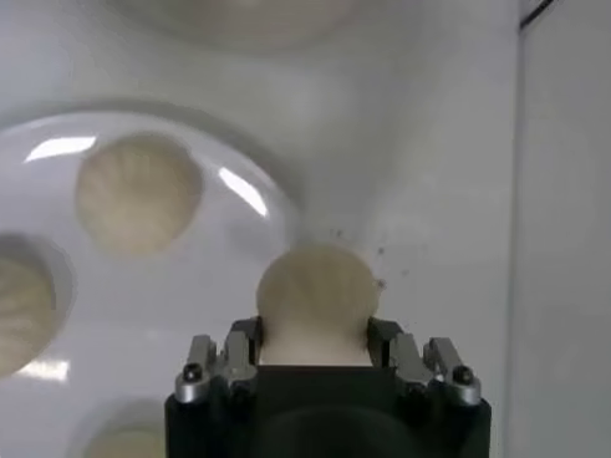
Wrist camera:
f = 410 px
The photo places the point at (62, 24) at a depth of 30.9 centimetres.
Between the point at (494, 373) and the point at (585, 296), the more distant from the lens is the point at (494, 373).
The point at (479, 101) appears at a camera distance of 38.2 centimetres.
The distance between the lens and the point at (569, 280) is 34.3 centimetres.
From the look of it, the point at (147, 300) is 33.5 centimetres from the camera.
